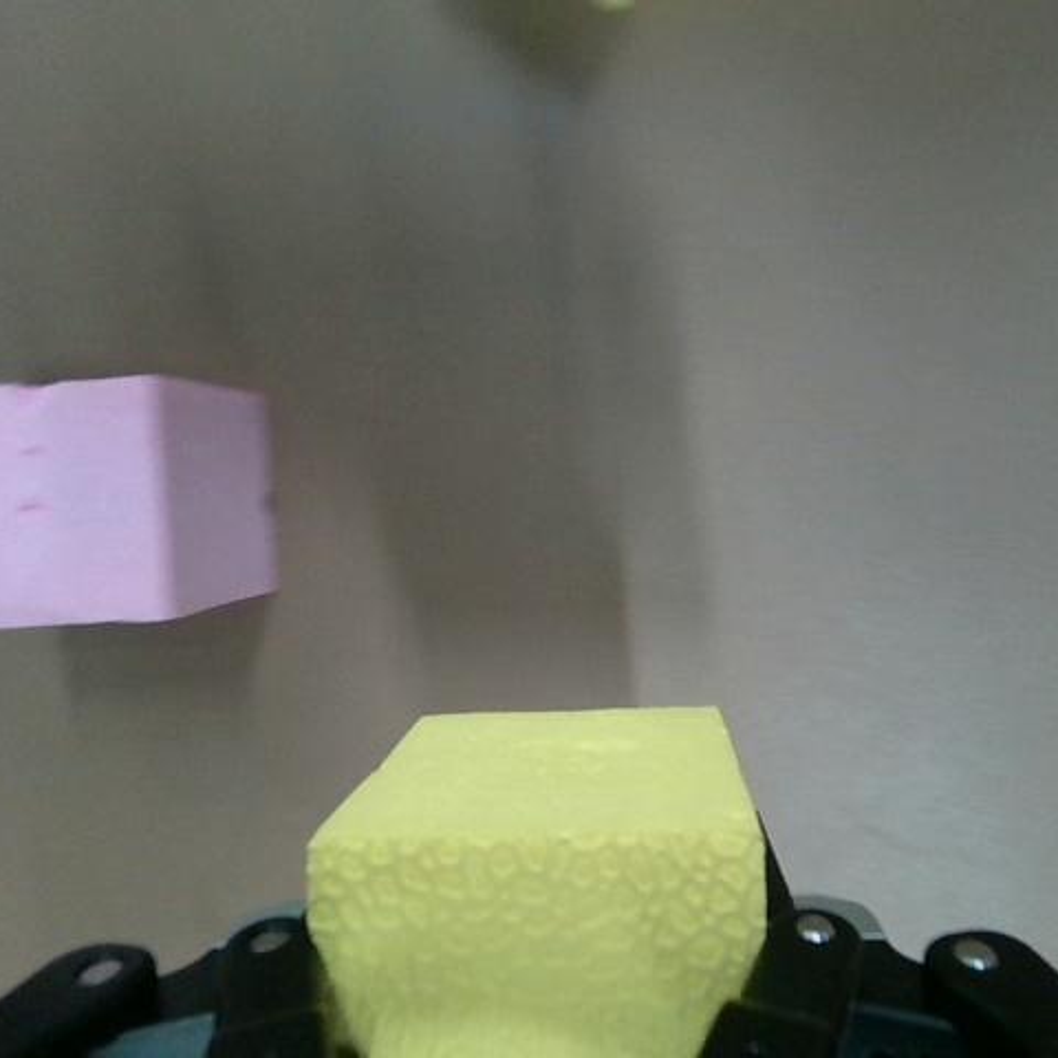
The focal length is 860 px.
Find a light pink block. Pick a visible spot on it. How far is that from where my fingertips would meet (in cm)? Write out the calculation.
Where the fingertips would meet: at (566, 843), depth ≈ 16.4 cm
Light pink block: at (95, 501), depth ≈ 20.7 cm
Forward = object depth − fingertip depth = 20.7 − 16.4 = 4.3 cm
Right of the fingertips ≈ -11.8 cm
Down from the fingertips ≈ -6.7 cm
Distance = √(forward² + right² + down²) = √(4.3² + (-11.8)² + (-6.7)²) = 14.2 cm
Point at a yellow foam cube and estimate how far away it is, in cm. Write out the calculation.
Pixel: (536, 887)
Edge pixels: (309, 882), (763, 882)
Size in pixels = 763 − 309 = 454 px
True size ≈ 6.0 cm
Distance = focal length × true size ÷ size in pixels = 860 × 6.0 ÷ 454 = 11.4 cm
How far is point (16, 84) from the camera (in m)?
0.270
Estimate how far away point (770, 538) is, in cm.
25.6
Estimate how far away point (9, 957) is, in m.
0.281
